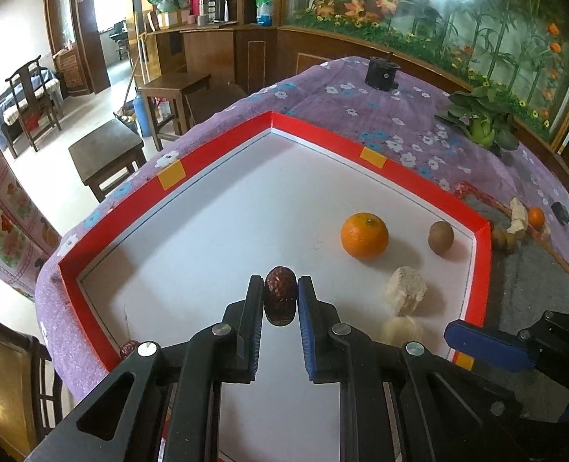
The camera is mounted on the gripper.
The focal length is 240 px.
[request] Distance, the spot at pixel column 199, row 150 to the red-rimmed white tray at column 219, row 226? Report lengths in mm. Use a full sentence.
[reply] The spot at pixel column 199, row 150 and the red-rimmed white tray at column 219, row 226 are 77 millimetres apart.
[request] Depth ordering question: the red-rimmed white tray at column 219, row 226 in front of the spot at pixel column 217, row 171 relative to the camera? Yes or no?
[reply] Yes.
[request] What's the distance from my viewpoint to the spot at pixel column 194, row 35? Report lengths in mm. Use a full sentence.
[reply] The spot at pixel column 194, row 35 lies at roughly 1034 millimetres from the camera.
[request] Estimate how far from the lens the spot at pixel column 199, row 150 is. Report lengths in mm. Use a full sentence.
[reply] The distance between the lens and the spot at pixel column 199, row 150 is 200 millimetres.
[request] Find out if the spot at pixel column 447, row 270 is farther than 90 millimetres from the camera
Yes or no?
[reply] Yes.
[request] How much distance lies between the spot at pixel column 447, row 270 and the spot at pixel column 217, row 171, point to point? Report lengths in mm. Use a full sentence.
[reply] The estimated distance from the spot at pixel column 217, row 171 to the spot at pixel column 447, row 270 is 220 millimetres.
